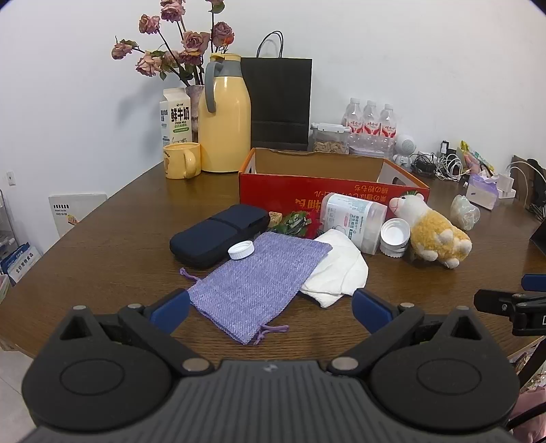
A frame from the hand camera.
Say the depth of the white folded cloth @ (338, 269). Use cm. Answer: 26 cm
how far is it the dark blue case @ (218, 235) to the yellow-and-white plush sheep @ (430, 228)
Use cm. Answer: 26 cm
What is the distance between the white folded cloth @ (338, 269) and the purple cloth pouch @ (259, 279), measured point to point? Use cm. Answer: 8 cm
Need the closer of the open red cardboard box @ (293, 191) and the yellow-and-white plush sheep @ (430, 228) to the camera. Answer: the yellow-and-white plush sheep
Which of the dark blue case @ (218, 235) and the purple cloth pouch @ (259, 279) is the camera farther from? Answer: the dark blue case
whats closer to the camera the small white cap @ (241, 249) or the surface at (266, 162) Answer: the small white cap @ (241, 249)
